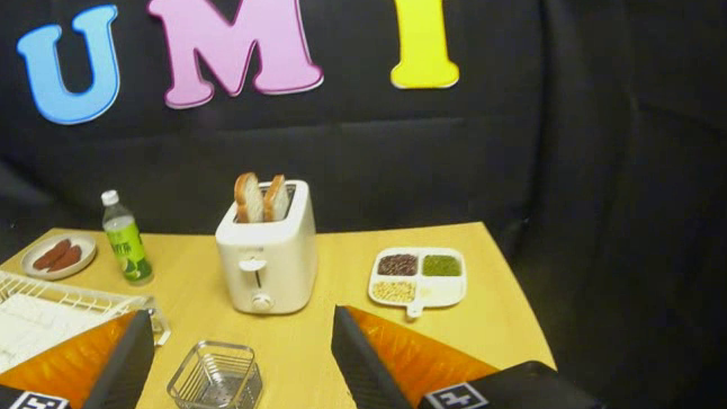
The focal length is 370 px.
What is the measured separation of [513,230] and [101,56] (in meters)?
1.167

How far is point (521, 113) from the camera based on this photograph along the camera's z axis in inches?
32.62

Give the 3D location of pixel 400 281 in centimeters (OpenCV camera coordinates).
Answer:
(6.5, 14.2, 59.3)

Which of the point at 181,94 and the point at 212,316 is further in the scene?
the point at 181,94

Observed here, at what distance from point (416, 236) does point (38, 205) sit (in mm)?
1053

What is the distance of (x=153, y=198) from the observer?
0.797 metres

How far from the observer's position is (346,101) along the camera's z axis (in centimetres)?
75.9

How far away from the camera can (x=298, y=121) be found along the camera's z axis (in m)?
0.762

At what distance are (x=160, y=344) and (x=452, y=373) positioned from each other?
519mm

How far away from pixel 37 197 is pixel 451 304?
1.112 m

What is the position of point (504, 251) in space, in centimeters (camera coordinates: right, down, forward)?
(41.4, 15.7, 100.1)

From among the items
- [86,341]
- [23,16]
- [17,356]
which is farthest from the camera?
[23,16]

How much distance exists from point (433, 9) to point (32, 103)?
1.038 meters

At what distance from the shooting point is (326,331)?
51.1 centimetres

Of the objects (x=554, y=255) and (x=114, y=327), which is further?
(x=554, y=255)

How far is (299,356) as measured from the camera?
0.462 meters

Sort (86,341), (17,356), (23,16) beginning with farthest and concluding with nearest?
(23,16) → (17,356) → (86,341)

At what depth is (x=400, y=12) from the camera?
2.262 feet

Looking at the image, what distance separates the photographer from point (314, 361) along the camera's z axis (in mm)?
452

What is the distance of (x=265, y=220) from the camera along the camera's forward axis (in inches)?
21.16

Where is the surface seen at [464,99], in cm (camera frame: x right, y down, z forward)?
(24.3, -25.9, 79.4)

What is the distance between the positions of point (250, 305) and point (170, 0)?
72.4 cm

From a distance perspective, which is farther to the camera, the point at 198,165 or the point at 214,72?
the point at 198,165
